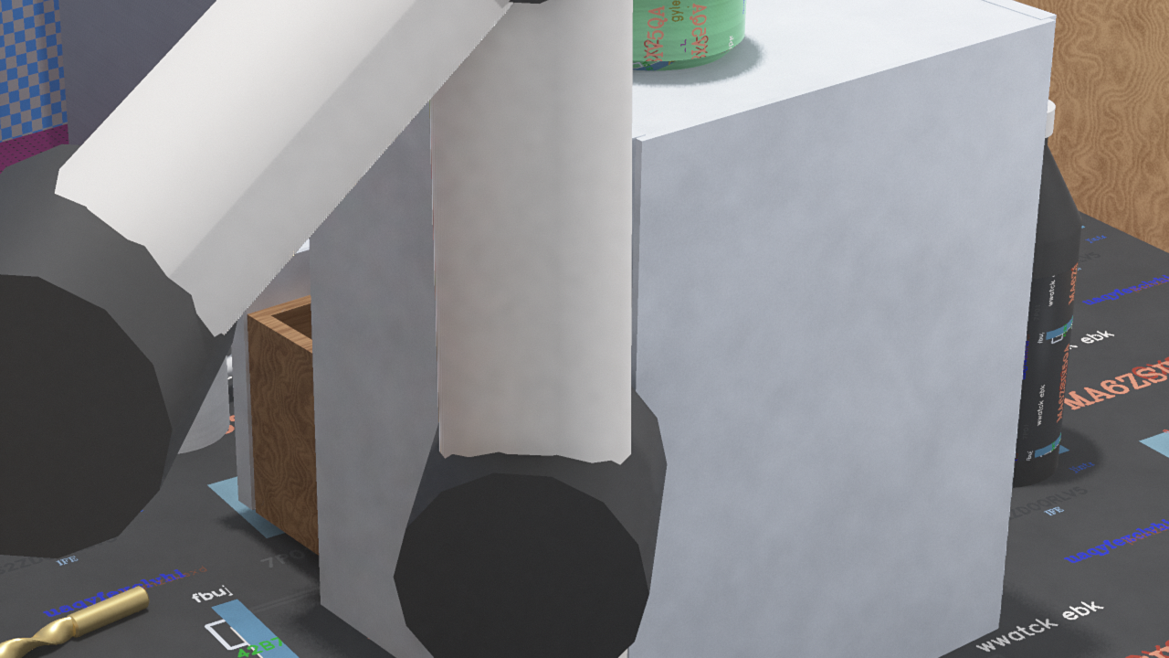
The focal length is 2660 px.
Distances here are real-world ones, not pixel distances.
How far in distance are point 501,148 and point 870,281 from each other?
25.8cm

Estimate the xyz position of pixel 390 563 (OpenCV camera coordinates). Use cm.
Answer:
(-8.6, 10.4, 118.1)

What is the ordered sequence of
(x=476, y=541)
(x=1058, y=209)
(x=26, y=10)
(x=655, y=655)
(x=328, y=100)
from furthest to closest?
(x=26, y=10), (x=1058, y=209), (x=655, y=655), (x=476, y=541), (x=328, y=100)

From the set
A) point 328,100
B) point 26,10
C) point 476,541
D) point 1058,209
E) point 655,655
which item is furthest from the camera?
point 26,10

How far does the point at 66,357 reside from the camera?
28.66 inches

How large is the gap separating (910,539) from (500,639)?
0.930 feet

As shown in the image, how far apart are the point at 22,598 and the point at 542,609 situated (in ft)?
1.31

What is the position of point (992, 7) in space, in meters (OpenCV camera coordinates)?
(0.171, -0.135, 1.119)

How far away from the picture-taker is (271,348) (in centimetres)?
124.5

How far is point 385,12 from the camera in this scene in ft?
2.62

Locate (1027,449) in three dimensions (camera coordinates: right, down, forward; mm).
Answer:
(224, 61, 1345)

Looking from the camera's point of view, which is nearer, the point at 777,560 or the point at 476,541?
the point at 476,541

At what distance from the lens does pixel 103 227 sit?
758 mm

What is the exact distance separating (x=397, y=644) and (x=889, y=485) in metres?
0.23

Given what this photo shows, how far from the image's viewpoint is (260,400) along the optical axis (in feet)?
4.15

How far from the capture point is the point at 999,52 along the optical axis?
3.570 feet

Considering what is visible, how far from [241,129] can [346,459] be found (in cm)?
42.7

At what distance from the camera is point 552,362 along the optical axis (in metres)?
0.91

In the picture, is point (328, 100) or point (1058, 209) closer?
point (328, 100)

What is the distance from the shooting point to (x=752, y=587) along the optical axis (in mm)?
1101

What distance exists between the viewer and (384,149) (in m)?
0.82

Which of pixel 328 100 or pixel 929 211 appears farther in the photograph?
pixel 929 211
